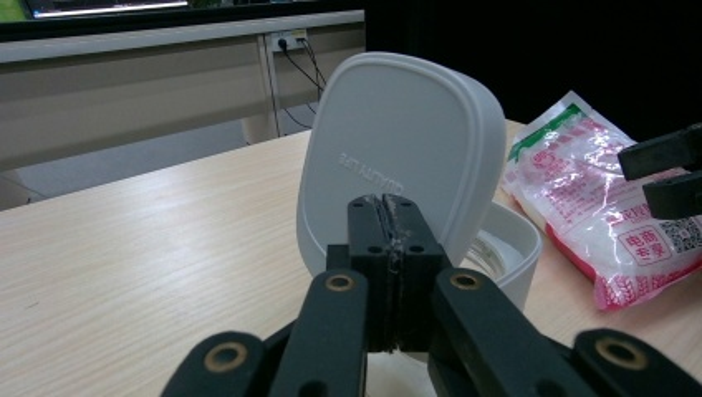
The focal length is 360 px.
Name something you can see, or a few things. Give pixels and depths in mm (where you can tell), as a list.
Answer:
- white lid [398,149]: 135 mm
- clear container [517,248]

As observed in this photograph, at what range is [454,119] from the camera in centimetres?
10.7

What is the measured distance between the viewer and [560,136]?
342mm

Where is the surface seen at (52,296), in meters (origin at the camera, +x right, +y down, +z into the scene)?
(-0.233, 0.077, 0.278)

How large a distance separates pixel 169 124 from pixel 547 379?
1536 millimetres

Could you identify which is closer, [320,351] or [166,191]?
[320,351]

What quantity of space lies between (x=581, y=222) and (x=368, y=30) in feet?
4.685

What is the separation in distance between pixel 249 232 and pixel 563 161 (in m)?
0.293

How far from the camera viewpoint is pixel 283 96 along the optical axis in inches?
61.89

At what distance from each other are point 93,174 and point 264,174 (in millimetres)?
1740

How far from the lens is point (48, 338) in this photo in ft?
0.799

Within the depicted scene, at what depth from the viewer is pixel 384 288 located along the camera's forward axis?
3.31 inches

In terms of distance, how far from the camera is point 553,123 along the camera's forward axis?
36.2cm

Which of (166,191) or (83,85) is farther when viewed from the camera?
(83,85)

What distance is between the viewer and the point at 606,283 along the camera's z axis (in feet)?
0.771

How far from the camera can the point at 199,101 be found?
4.512 feet

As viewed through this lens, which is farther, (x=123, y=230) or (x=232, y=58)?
(x=232, y=58)

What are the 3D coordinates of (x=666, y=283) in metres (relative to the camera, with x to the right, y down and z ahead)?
(0.210, 0.057, 0.237)
